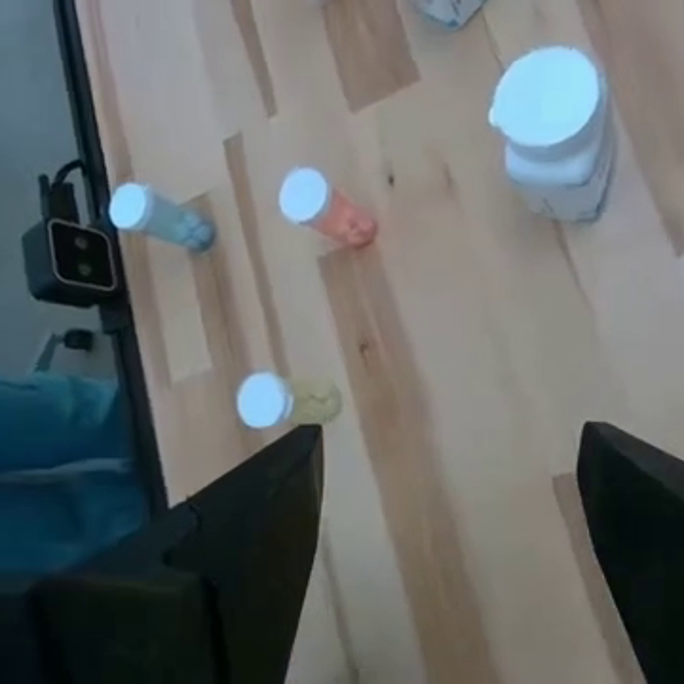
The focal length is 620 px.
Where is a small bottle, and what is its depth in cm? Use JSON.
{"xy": [143, 211], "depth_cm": 33.6}
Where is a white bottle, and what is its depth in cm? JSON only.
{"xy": [551, 107], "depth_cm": 22.7}
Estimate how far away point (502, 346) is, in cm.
31.1
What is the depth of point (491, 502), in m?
0.31
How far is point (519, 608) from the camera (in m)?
0.30
